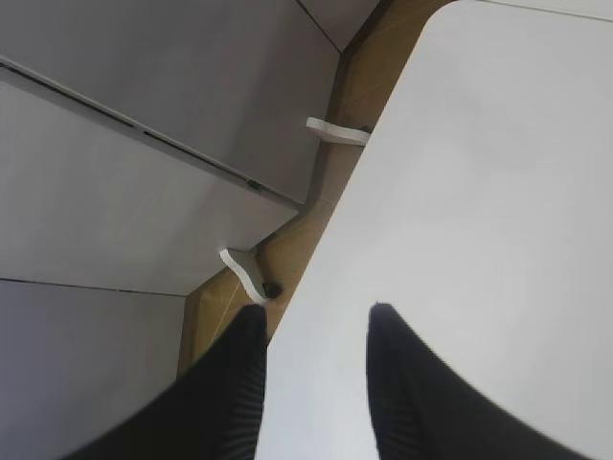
How do the spot at 586,271 and the spot at 327,110 compare, which is closer to the camera?
It looks like the spot at 586,271 is nearer.
Compute the norm of the vector from the spot at 165,330 to the spot at 327,110.
Somewhere around 0.695 meters.
distance camera the spot at 172,21
0.776 meters.
how far between the spot at 172,21 and the spot at 470,192
Best guess: 0.623 meters.
In this image, is the spot at 79,286 over 0.7 meters away from the camera? True or false?
true
Looking at this photo, what's the depth of the spot at 264,121?
Estimated at 1.001 meters.
